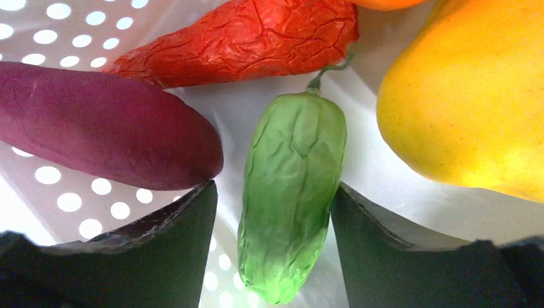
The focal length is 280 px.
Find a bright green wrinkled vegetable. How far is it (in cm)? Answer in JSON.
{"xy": [295, 157], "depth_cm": 10.3}
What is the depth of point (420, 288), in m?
0.060
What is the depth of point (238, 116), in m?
0.155
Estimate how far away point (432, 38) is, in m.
0.079
